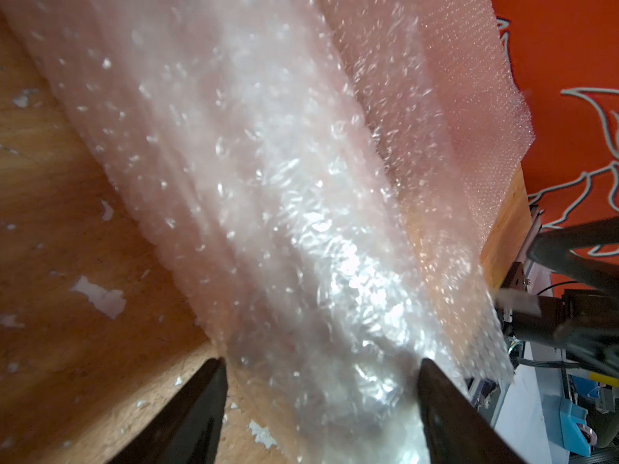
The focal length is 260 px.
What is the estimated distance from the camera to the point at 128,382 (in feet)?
0.362

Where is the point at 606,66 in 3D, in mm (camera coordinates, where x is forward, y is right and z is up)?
(411, 508, 266)

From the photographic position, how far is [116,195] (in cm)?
11.0

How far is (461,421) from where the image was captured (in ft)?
0.217

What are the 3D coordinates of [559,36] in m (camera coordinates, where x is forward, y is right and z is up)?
(0.434, 0.448, 0.328)

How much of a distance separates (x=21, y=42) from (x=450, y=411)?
0.583ft

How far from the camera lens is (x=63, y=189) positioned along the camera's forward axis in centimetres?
10.1

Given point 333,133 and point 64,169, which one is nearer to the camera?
point 333,133

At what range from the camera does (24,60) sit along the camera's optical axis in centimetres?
9.5

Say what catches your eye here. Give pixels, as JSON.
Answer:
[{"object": "roll", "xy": [287, 221]}]

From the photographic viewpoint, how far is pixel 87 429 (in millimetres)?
103

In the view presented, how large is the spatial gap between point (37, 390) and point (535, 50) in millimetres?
742

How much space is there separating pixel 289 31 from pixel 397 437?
0.128m

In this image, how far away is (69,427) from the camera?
10.0 centimetres

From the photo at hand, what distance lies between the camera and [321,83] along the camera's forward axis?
75 millimetres

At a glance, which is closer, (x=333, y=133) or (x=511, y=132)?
(x=333, y=133)

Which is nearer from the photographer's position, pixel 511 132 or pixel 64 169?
pixel 64 169

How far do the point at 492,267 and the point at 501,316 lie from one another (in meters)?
0.073
